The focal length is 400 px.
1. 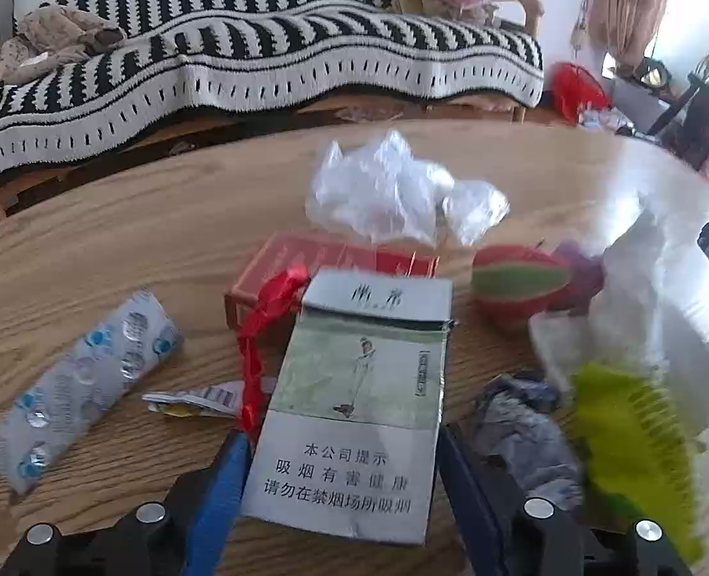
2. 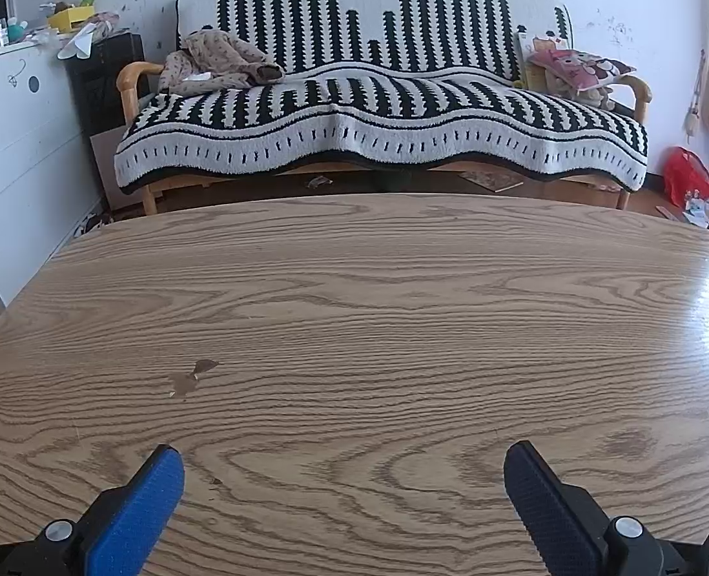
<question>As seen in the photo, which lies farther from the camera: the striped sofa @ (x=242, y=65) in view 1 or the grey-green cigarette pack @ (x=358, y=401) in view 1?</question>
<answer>The striped sofa, it's more distant.</answer>
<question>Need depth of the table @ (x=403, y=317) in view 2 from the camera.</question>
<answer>Estimated at 32.4 centimeters.</answer>
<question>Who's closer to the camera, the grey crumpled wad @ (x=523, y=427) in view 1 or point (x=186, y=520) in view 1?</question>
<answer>Looks like point (x=186, y=520) in view 1.</answer>
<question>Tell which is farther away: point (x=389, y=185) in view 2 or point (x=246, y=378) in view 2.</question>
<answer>Point (x=389, y=185) in view 2 is farther.</answer>
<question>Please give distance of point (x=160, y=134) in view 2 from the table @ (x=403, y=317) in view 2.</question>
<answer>approx 95.1 centimeters</answer>
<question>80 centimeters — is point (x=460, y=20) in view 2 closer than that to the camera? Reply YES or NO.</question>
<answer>NO.</answer>
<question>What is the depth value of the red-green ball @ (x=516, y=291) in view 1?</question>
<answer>16.8 centimeters, roughly.</answer>
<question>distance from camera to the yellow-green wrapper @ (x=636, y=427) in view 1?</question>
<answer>Around 10.4 centimeters.</answer>
